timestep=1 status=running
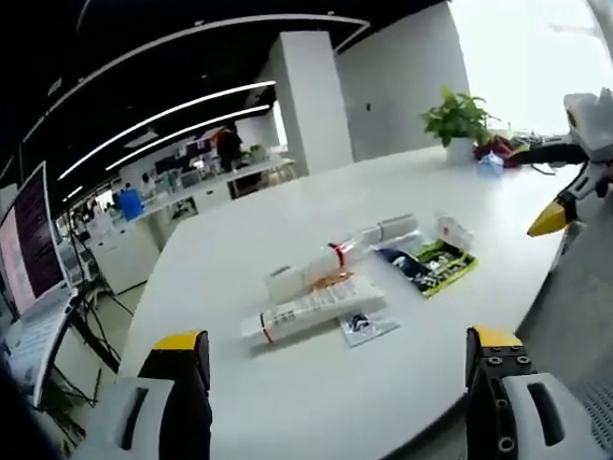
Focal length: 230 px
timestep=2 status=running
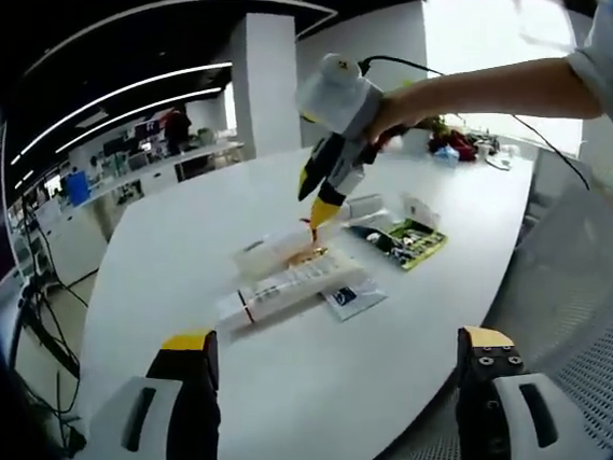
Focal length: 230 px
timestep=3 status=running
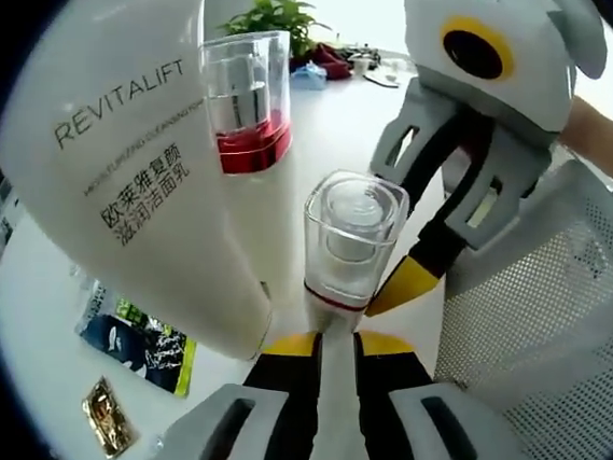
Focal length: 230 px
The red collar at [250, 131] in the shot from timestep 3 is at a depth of 73 mm.
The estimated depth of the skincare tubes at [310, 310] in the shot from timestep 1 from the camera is 264 mm.
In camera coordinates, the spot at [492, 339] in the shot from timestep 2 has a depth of 70 mm.
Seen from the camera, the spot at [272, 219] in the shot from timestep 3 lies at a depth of 98 mm.
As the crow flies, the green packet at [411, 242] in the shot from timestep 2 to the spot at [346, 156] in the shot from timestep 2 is 185 mm.
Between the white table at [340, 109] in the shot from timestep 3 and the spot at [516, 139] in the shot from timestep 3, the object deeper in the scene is the white table at [340, 109] in the shot from timestep 3.
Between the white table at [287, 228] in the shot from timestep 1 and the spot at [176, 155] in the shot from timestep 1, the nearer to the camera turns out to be the white table at [287, 228] in the shot from timestep 1.
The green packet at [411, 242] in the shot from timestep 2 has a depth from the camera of 333 mm.
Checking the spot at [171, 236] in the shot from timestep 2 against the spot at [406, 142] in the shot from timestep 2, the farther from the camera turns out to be the spot at [406, 142] in the shot from timestep 2.
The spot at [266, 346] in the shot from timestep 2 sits 211 mm from the camera.
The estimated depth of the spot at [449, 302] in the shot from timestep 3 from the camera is 176 mm.
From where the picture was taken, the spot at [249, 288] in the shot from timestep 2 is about 254 mm away.
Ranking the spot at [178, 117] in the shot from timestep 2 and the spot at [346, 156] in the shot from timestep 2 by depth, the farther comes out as the spot at [178, 117] in the shot from timestep 2.
